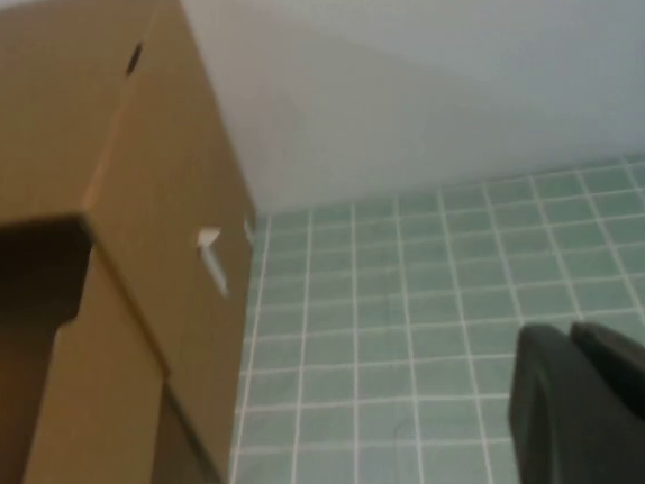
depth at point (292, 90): 686 mm.
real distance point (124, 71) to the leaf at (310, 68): Leaf not visible.
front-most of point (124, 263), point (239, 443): Point (124, 263).
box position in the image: (155, 193)
